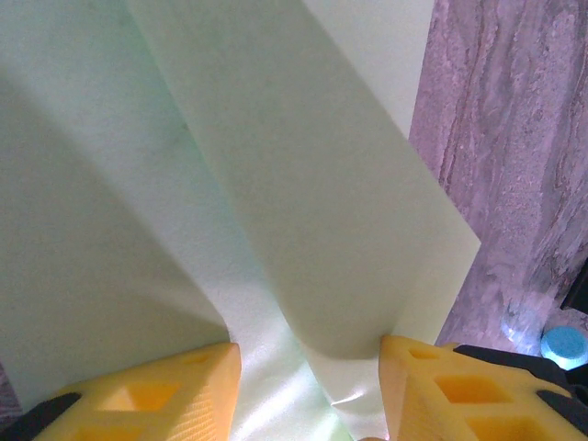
Input: Measure the spot at x=256, y=318 to the paper at pixel x=276, y=185, straight line.
(A) 1.7 centimetres (B) 7.8 centimetres (C) 3.7 centimetres
Output: C
Input: the spot at x=130, y=227 vs the spot at x=350, y=345, which is further away
(A) the spot at x=130, y=227 (B) the spot at x=350, y=345
Output: B
Input: How do the spot at x=507, y=339 and the spot at x=533, y=390 compare, which is closer to the camera?
(A) the spot at x=507, y=339 (B) the spot at x=533, y=390
Output: B
Input: How far is the paper at pixel x=276, y=185 from where the picture was taken?
(A) 0.7 centimetres (B) 1.6 centimetres (C) 7.7 centimetres (D) 3.5 centimetres
Output: C
Input: So how far away from us is the spot at x=256, y=318 in this picture?
(A) 4.7 centimetres (B) 9.2 centimetres (C) 6.6 centimetres
Output: B
Input: Is the spot at x=213, y=93 less than 10 centimetres out from the lens?
(A) Yes (B) No
Output: A
Input: How far off is the spot at x=154, y=356 from the spot at x=213, y=93?
(A) 11.6 centimetres (B) 5.5 centimetres
Output: B
Input: How far away does the spot at x=154, y=356 sit from the point where this was shot?
(A) 3.1 centimetres (B) 4.9 centimetres (C) 7.6 centimetres (D) 2.0 centimetres
Output: C
